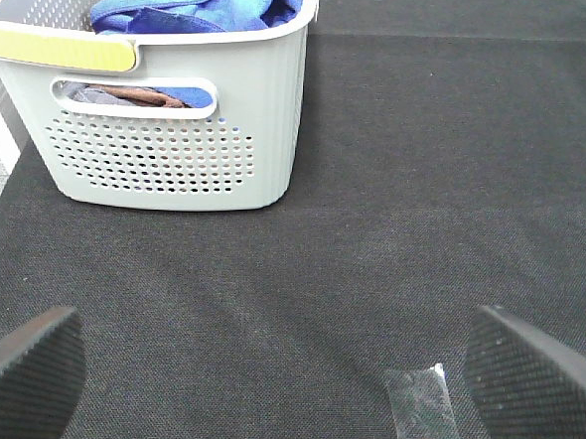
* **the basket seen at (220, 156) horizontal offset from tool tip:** 43 mm to the left.
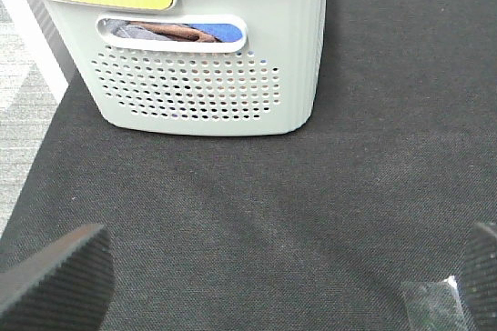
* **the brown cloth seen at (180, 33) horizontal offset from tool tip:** 90 mm to the left.
